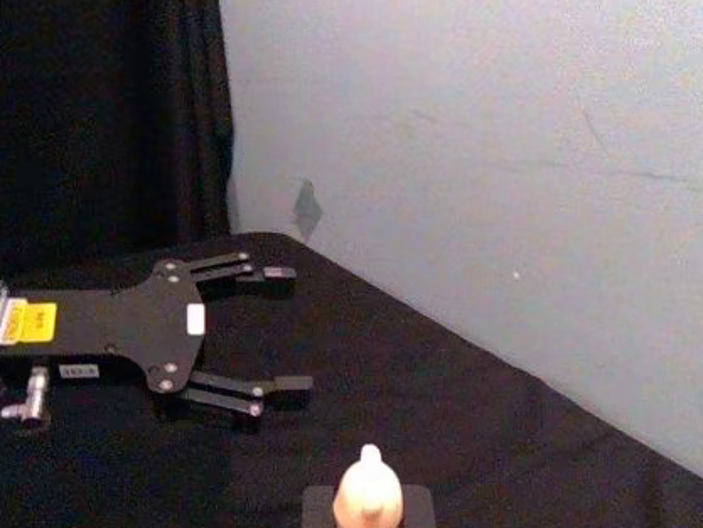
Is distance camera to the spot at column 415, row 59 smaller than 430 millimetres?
no
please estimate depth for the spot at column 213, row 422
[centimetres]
30.8 centimetres or so.
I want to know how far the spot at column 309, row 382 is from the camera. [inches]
Estimated at 12.3 inches.
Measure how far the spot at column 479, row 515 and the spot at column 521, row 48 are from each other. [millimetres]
My estimate is 320 millimetres.
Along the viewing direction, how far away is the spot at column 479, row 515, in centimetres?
Somewhere near 38.3 centimetres.
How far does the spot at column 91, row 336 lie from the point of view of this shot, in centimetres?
Somewhere near 31.1 centimetres.
